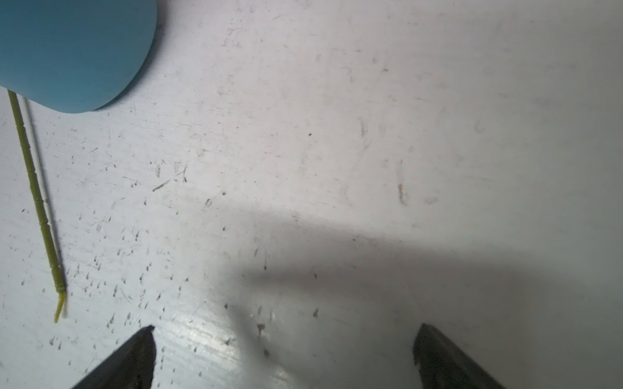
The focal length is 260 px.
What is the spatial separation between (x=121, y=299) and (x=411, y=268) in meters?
0.143

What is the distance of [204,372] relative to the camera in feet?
0.382

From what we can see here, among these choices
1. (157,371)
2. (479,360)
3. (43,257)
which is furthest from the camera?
(43,257)

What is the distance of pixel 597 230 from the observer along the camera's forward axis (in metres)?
0.099

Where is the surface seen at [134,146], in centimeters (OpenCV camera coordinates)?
(-10.4, -2.6, 14.4)

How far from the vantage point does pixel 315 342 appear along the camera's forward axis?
0.110m

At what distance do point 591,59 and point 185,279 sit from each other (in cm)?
18.8

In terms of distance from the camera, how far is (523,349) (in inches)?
3.83

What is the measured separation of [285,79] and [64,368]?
0.187m

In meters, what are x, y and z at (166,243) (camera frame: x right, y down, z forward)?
(-0.075, 0.024, 0.130)

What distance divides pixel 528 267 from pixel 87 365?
205 mm

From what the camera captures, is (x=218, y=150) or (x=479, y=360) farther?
(x=218, y=150)

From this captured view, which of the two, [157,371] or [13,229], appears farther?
[13,229]

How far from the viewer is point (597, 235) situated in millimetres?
99

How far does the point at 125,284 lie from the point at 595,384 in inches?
7.56

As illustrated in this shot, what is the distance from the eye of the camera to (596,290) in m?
0.096

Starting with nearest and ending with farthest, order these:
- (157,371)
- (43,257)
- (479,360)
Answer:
1. (479,360)
2. (157,371)
3. (43,257)

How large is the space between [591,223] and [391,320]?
2.93 inches

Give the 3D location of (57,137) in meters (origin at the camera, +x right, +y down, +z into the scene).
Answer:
(-0.169, -0.035, 0.158)

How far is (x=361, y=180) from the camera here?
116 mm

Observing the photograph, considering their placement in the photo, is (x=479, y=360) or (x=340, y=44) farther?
(x=340, y=44)

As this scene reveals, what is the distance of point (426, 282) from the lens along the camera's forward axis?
0.347ft

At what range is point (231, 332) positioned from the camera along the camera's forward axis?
11.7cm
